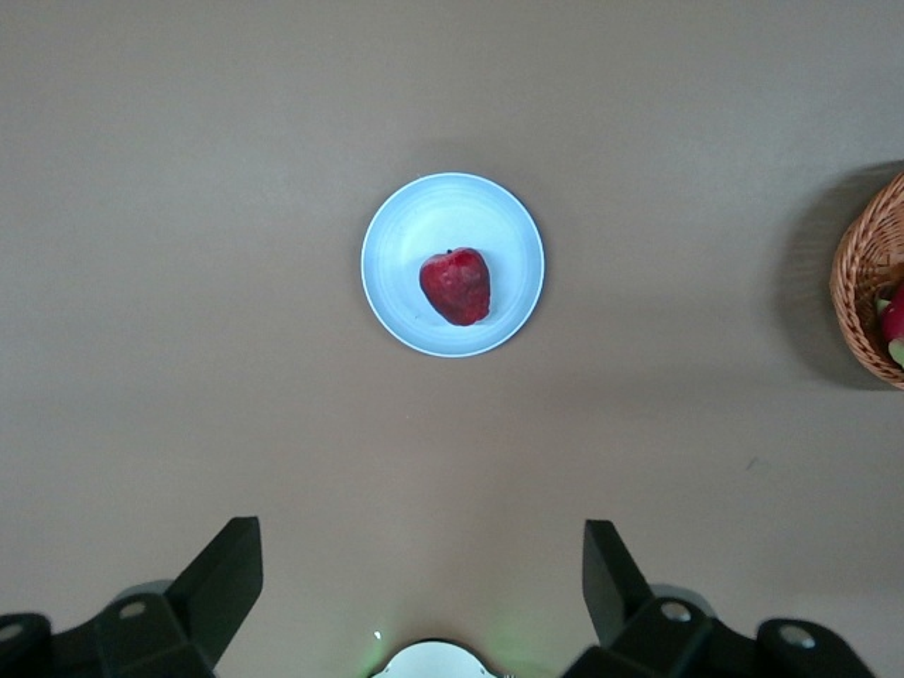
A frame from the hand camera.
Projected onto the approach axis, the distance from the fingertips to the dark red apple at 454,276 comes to 15.9 in.
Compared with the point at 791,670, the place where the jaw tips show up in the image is higher.
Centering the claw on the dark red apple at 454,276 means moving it 0.3 in right and 3.8 in up.
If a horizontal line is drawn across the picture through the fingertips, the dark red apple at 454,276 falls above it.
